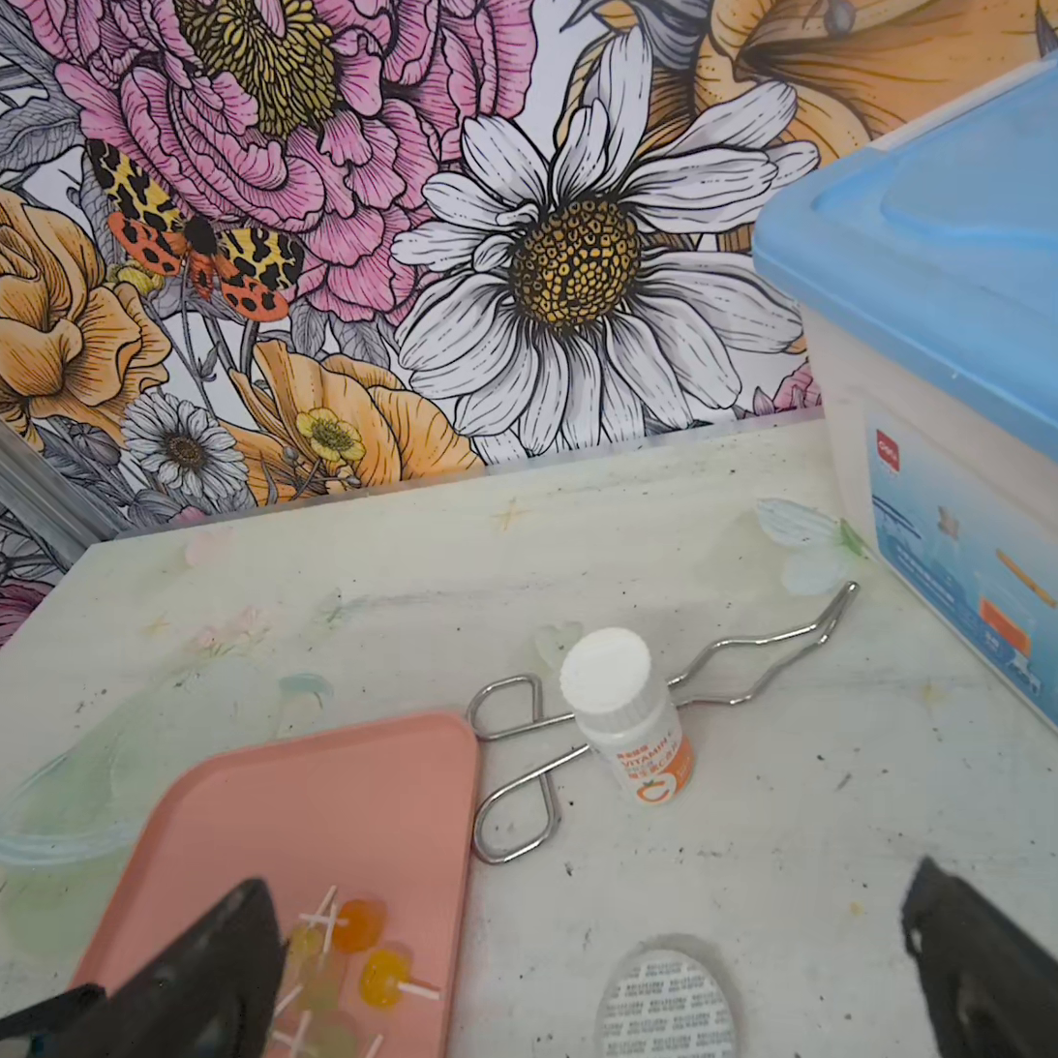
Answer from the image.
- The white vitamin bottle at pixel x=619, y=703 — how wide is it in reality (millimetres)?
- Best guess: 39 millimetres.
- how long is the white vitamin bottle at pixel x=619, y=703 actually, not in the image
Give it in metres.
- That's around 0.09 metres.
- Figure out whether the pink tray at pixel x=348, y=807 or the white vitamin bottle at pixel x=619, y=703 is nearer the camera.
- Pretty sure it's the white vitamin bottle.
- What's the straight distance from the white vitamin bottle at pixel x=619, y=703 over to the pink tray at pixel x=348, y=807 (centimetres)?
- It's about 20 centimetres.
